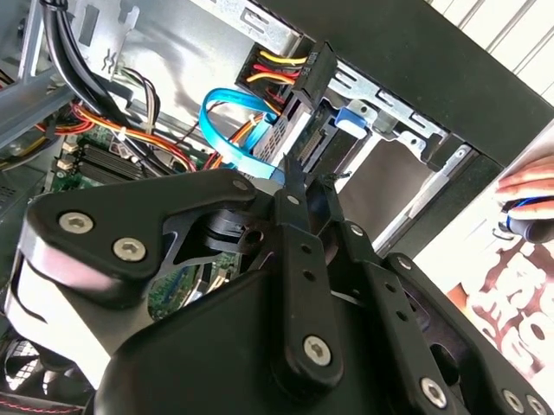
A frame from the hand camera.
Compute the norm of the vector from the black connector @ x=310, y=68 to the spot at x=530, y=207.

approx 358 mm

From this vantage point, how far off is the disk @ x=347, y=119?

It's roughly 175 mm from the lens.

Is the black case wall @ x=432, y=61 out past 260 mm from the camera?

No.

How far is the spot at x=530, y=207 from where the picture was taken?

It's about 371 mm away.

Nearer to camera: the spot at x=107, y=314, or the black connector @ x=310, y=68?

Going with the spot at x=107, y=314.

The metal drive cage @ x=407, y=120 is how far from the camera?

Somewhere near 172 mm.

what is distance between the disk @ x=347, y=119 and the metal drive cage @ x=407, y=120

Approximately 30 mm.

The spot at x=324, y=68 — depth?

142 mm or so.

